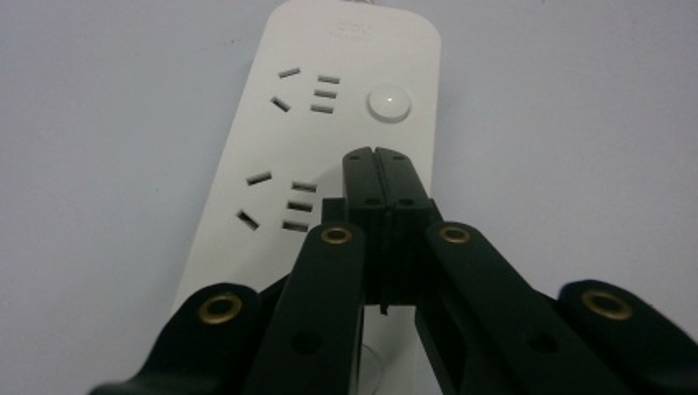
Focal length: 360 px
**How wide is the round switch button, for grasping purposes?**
The round switch button is approximately 0.015 m in width.

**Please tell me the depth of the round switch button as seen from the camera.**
The range from the camera to the round switch button is 0.124 m.

